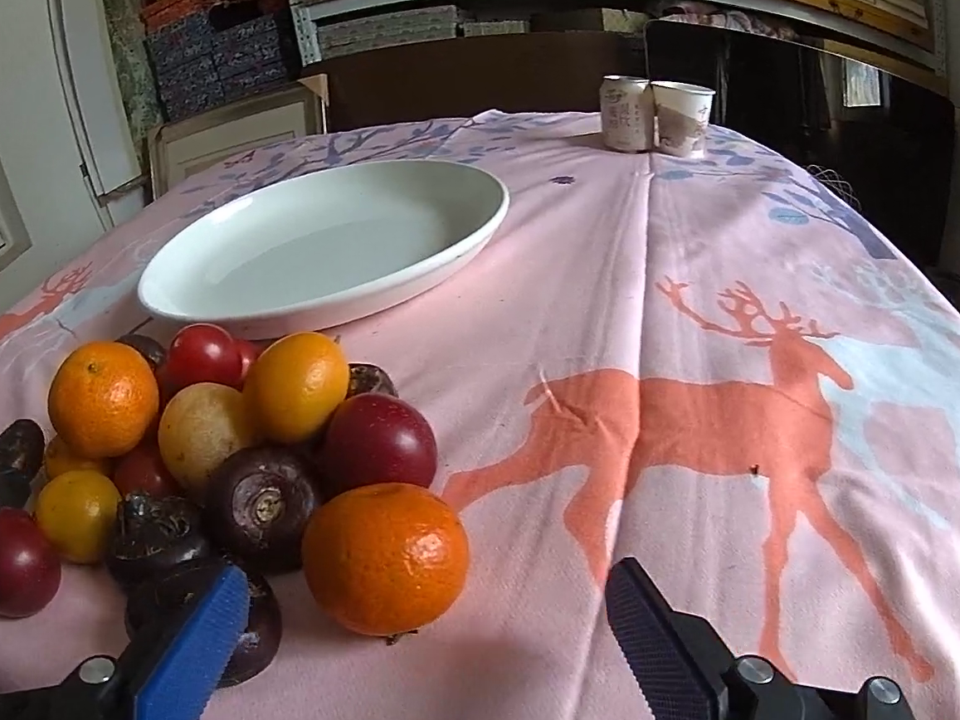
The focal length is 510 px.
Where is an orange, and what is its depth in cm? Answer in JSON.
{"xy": [386, 553], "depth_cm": 11.8}
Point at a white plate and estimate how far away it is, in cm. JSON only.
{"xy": [317, 250], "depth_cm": 34.8}
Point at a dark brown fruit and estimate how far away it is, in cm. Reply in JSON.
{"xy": [261, 498], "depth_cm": 15.7}
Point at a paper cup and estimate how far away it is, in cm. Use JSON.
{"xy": [681, 104], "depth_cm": 42.5}
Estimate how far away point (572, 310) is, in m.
0.251
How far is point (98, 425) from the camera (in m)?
0.159
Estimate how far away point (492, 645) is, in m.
0.127
